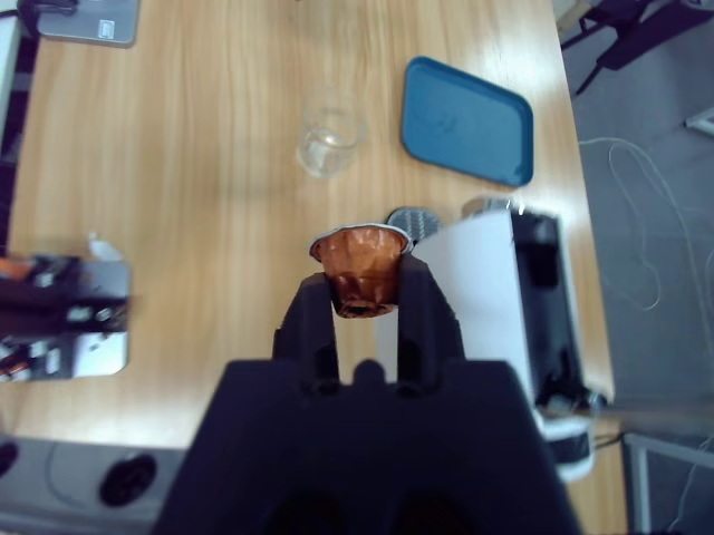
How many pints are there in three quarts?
There are six pints in three quarts.
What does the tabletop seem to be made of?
Light-coloured wood
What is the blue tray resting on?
On the table
Please estimate how far the copper coffee capsule at [360, 268] lies from the spot at pixel [495, 48]. A rough figure will do.
I'd say 26 inches.
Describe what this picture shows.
A dark gripper holds a copper-coloured coffee capsule above a table with a clear cup, a blue tray and a white and black machine on it.
please estimate depth for the copper coffee capsule at [360, 268]
A rough figure will do.
Close to 4 inches.
